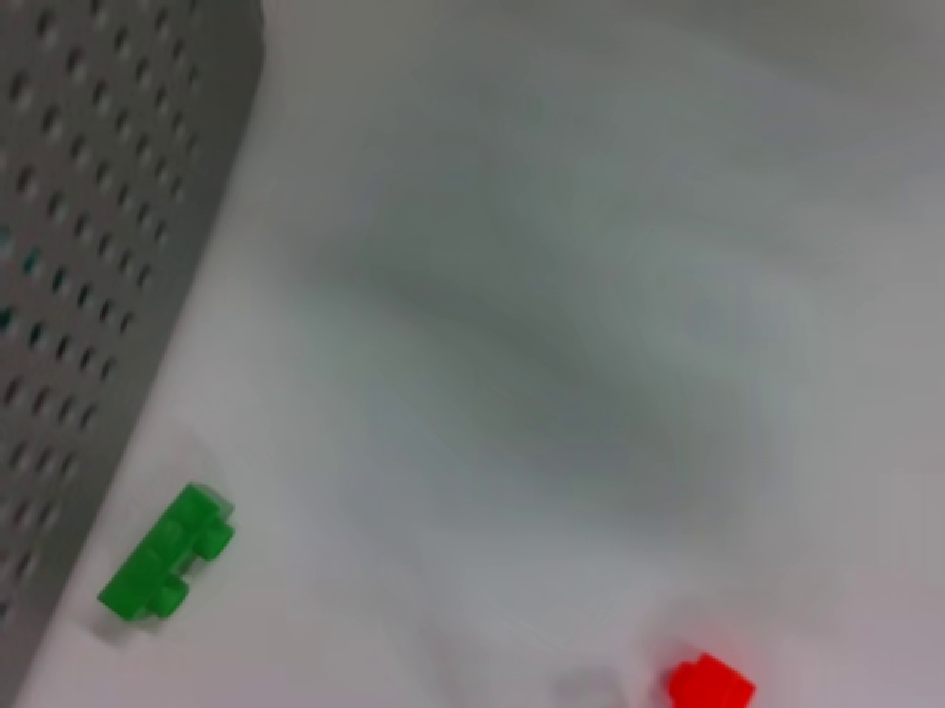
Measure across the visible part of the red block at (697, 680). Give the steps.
True size ≈ 1.7 cm
Edges: (669, 680), (747, 680)
Apparent size = 747 - 669 = 78 px
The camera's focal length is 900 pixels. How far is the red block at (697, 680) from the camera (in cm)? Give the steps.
Depth = focal length · true size / apparent size = 900 · 1.7 / 78 = 19.6 cm
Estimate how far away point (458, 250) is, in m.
0.232
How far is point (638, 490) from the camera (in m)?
0.220
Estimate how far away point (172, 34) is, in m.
0.173
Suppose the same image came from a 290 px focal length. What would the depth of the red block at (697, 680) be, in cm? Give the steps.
Depth = focal length · true size / apparent size = 290 · 1.7 / 78 = 6.3 cm
